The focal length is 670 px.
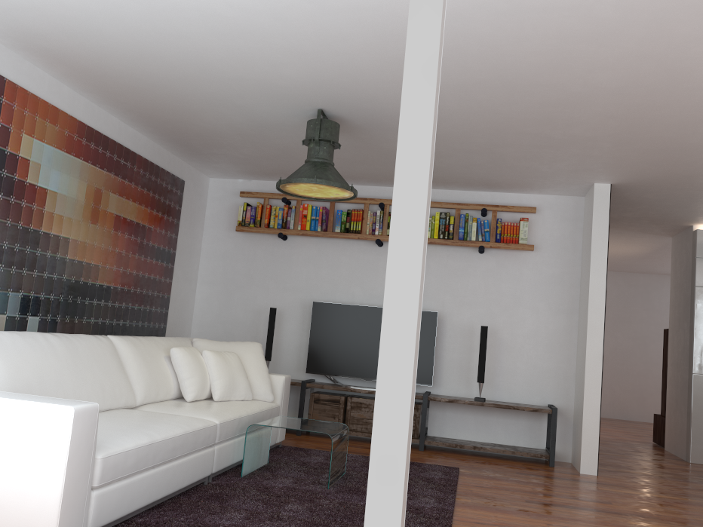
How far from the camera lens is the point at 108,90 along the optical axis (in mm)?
4662

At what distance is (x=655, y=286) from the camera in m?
11.5

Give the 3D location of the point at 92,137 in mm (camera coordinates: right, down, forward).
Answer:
(-1932, -940, 4987)

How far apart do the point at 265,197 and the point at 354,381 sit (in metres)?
2.08

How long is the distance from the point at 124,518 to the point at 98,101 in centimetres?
313

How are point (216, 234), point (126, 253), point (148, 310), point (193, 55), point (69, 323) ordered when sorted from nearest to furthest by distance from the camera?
point (193, 55) < point (69, 323) < point (126, 253) < point (148, 310) < point (216, 234)

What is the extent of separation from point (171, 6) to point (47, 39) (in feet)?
3.39

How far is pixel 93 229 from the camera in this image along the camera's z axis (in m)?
5.09

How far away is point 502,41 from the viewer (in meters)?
3.36

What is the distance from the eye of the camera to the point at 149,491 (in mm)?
3211

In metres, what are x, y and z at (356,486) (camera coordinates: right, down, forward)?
(0.03, 1.42, 4.28)

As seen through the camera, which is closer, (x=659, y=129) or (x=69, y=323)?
(x=659, y=129)

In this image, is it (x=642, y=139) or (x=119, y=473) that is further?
(x=642, y=139)

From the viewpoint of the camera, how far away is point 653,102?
13.0 feet

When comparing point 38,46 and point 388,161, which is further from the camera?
point 388,161

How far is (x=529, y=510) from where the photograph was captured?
4.14 metres

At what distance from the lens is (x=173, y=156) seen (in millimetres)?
6320

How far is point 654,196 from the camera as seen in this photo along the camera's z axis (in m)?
6.18

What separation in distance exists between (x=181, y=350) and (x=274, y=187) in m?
2.75

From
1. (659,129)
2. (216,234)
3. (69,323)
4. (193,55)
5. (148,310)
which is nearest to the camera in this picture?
(193,55)

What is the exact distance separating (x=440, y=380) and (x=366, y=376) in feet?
2.38

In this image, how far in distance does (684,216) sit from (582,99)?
139 inches

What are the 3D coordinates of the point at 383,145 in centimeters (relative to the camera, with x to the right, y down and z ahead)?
(26, -95, 536)
